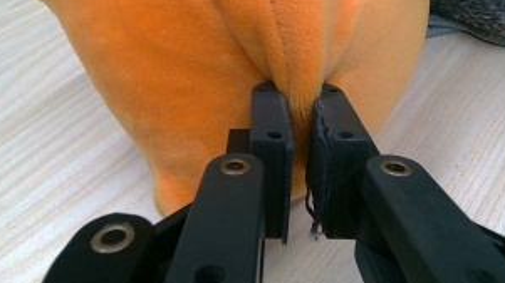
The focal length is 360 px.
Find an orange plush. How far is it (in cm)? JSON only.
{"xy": [244, 2], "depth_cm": 8.9}
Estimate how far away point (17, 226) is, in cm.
14.2
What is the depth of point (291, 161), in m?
0.076
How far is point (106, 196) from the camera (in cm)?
14.9
